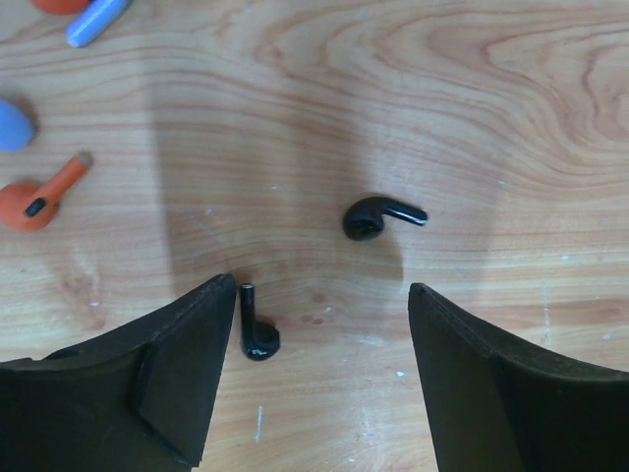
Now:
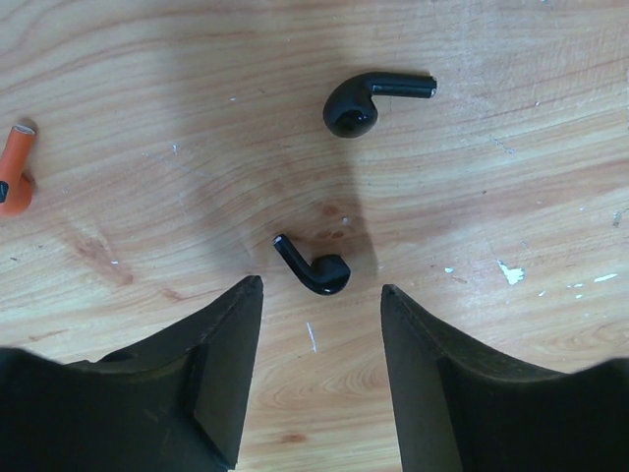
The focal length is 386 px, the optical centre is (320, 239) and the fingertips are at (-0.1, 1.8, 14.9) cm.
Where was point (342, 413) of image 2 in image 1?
out of view
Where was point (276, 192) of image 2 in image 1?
[279, 271]
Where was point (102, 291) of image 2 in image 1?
[62, 332]
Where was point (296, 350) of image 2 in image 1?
[238, 436]
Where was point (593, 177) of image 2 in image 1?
[518, 314]
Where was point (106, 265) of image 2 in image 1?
[83, 305]
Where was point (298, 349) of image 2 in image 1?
[240, 436]
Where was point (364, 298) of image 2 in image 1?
[321, 388]
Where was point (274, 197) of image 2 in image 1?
[276, 275]
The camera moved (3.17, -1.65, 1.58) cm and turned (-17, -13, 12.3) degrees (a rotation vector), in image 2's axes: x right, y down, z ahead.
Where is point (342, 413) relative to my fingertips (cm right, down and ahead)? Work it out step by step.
Same point in image 1: out of view, so can't triangulate
Depth by eye ≈ 23.0 cm
Right of the camera = (x - centre x) * depth / focal length = (342 - 320) * 23.0 / 386 = 1.3 cm
Down from the camera = (y - centre y) * depth / focal length = (413 - 239) * 23.0 / 386 = 10.4 cm
From the fingertips = (right, down, depth) - fingertips = (1.3, 10.4, 23.0) - (-0.1, 1.8, 14.9) = (1.4, 8.6, 8.1) cm
Between the fingers? no
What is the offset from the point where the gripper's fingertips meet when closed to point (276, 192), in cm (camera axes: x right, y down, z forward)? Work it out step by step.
Same point in image 1: (279, 271)
Lens distortion: small
Without the rotation = (279, 271) rotated by (17, 13, -12.3) degrees = (362, 154)
Disparity in x = 362 - 276 = 86 px
Pixels from centre = 362 - 320 = 42 px
Depth = (focal length * move right - pixels from centre * move ahead) / disparity = (386 * 3.17 - 42 * 1.58) / 86 = (1223.62 - 66.36) / 86 = 1157.26 / 86 = 13.5 cm
Right of the camera = (x - centre x) * depth / focal length = (276 - 320) * 13.5 / 386 = -1.5 cm
Down from the camera = (y - centre y) * depth / focal length = (192 - 239) * 13.5 / 386 = -1.6 cm
From the fingertips = (right, down, depth) - fingertips = (-1.5, -1.6, 13.5) - (-0.1, 1.8, 14.9) = (-1.4, -3.4, -1.4) cm
Between the fingers? no
